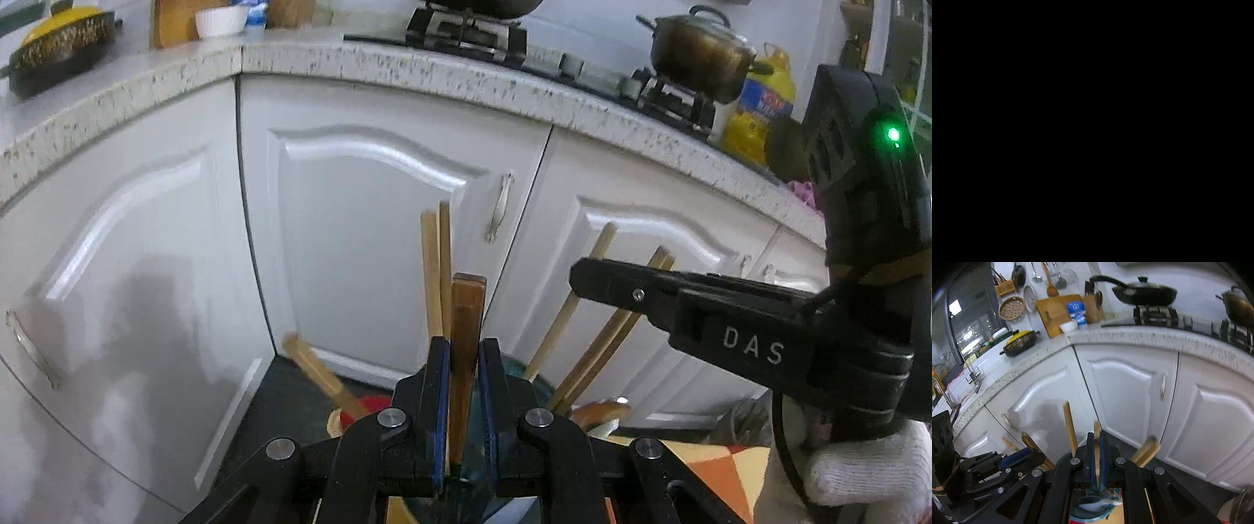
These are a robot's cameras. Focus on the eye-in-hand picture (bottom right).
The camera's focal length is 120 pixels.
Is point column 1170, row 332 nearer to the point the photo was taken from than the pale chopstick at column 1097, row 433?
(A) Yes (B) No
(B)
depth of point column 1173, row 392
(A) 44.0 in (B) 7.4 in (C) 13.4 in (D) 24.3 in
(C)
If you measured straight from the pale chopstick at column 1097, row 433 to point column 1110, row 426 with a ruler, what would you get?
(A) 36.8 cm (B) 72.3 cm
(B)
